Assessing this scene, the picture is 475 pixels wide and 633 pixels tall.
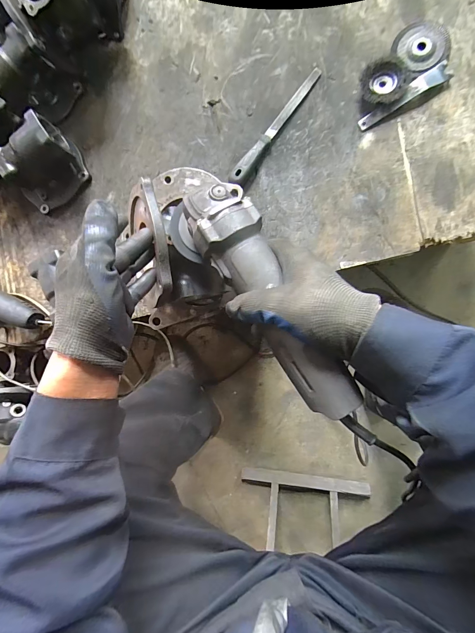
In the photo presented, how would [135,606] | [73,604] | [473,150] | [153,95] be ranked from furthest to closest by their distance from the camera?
1. [153,95]
2. [473,150]
3. [135,606]
4. [73,604]

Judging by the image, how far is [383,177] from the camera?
563 millimetres

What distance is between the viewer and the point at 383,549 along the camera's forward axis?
0.357 meters

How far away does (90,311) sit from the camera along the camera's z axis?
0.229 metres

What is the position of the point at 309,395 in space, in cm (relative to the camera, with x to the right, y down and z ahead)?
(6.6, 7.2, 27.7)

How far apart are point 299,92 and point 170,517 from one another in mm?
744

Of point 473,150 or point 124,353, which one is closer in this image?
point 124,353

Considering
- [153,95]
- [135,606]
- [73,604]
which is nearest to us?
[73,604]

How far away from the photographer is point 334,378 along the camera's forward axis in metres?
0.271

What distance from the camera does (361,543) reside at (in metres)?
0.380

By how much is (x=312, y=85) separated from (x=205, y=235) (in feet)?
1.649

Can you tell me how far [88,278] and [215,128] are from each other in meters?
0.528

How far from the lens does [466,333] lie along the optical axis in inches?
8.23

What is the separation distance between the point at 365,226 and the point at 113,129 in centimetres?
56.8

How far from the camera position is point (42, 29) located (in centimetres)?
53.9

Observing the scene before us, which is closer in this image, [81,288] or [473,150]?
[81,288]

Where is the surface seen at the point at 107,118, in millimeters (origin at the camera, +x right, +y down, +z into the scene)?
(-284, -432, 658)

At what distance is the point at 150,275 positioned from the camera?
35.8 centimetres

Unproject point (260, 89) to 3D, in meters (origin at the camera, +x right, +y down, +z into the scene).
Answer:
(0.045, -0.451, 0.600)

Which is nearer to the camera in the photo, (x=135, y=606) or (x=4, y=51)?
(x=135, y=606)

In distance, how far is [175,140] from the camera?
2.051ft

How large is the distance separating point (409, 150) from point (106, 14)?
0.639 metres

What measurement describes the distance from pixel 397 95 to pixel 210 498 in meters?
0.933
